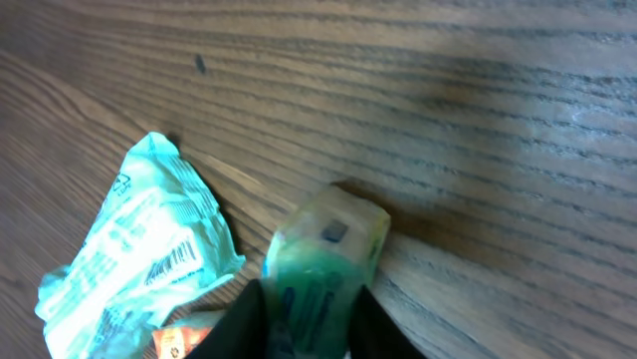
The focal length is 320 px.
gripper-frame up/down to the teal packet at (328, 239) - 2.1 cm up.
the teal packet at (328, 239) left-right offset - 0.4 cm to the right.
